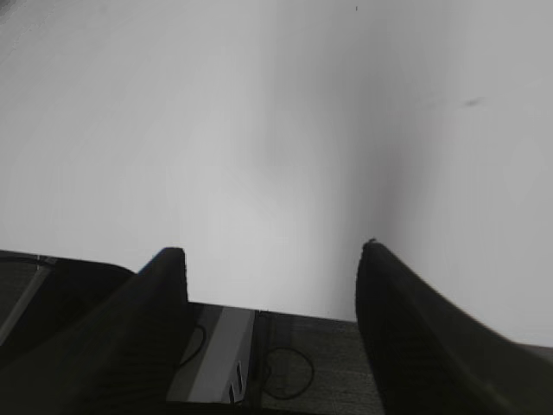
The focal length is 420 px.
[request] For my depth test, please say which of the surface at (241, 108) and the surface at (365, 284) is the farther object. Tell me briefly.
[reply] The surface at (241, 108), I'd say.
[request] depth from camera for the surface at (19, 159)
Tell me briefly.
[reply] I'd estimate 344 mm.
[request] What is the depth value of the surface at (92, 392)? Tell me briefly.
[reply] Depth: 60 mm.
